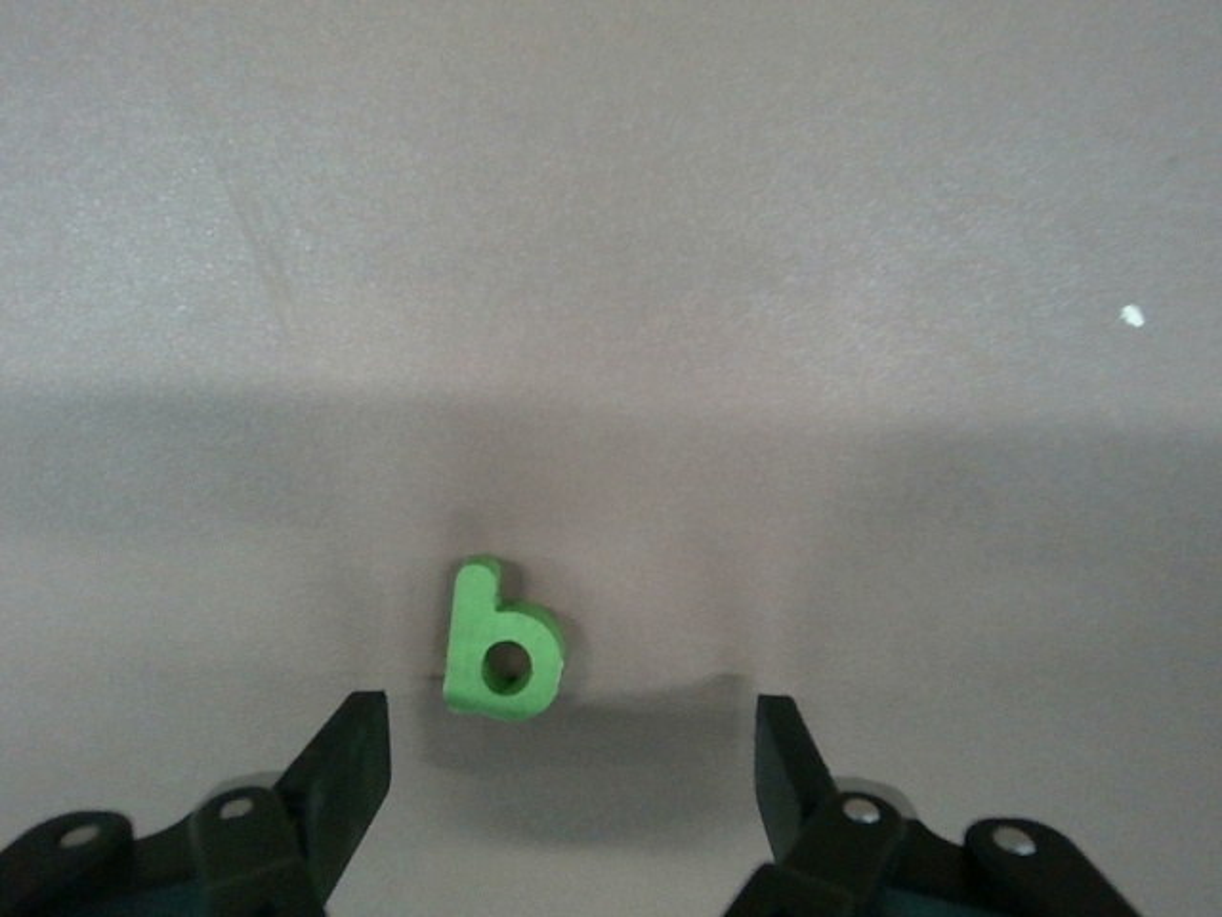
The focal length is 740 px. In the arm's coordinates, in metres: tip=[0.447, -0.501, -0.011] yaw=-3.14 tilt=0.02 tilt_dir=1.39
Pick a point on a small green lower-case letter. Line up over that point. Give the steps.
Small green lower-case letter: at (485, 621)
Spot straight below the gripper: (570, 746)
Offset right in the picture ~ -0.015 m
Offset up in the picture ~ 0.033 m
Picture right, in the arm's axes = (cos(yaw), sin(yaw)) = (cos(-3.14), sin(-3.14)) = (-1.000, -0.002)
Picture up, in the arm's axes = (-sin(yaw), cos(yaw)) = (0.002, -1.000)
Move = offset right * picture right + offset up * picture up = -0.015 * (-1.000, -0.002) + 0.033 * (0.002, -1.000) = (0.015, -0.033) m
Goal = tip + move = (0.447, -0.501) + (0.015, -0.033) = (0.462, -0.534) m
Distance to move = sqrt(0.015**2 + (-0.033)**2) = 0.036 m
Already lined up (within 0.02 m)? 0.036 >= 0.02, so no
